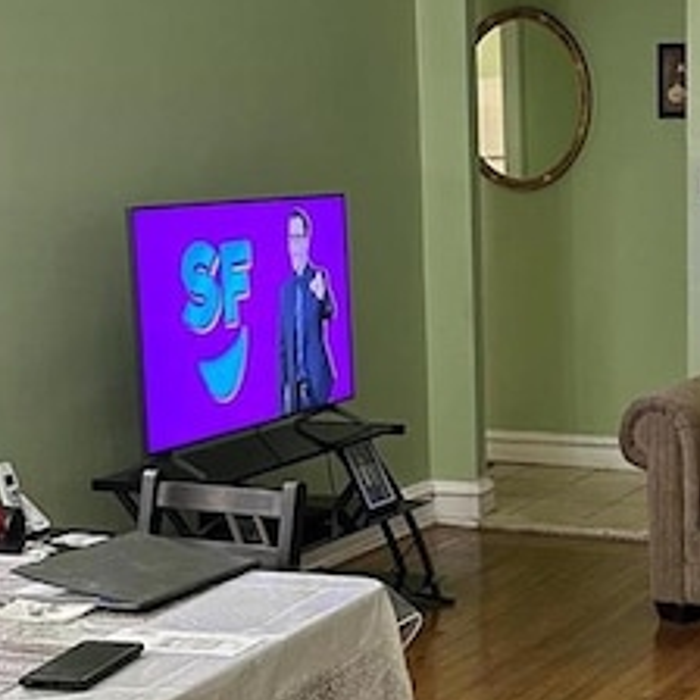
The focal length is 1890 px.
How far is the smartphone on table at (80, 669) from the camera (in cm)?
253.5
